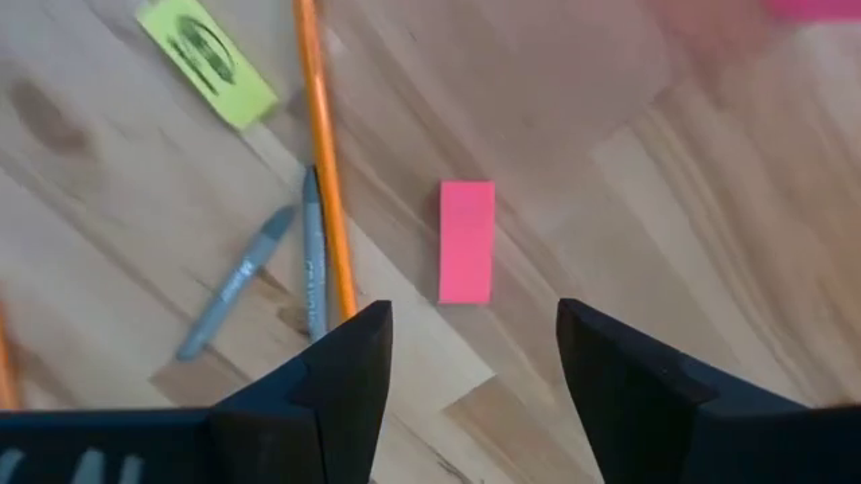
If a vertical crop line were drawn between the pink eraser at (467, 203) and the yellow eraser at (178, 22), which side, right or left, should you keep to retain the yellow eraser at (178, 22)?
left
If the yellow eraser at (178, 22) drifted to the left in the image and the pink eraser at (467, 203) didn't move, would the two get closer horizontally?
no
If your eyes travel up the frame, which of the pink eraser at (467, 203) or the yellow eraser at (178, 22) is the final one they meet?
the yellow eraser
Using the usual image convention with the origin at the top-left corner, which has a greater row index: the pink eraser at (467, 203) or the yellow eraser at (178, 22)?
the pink eraser
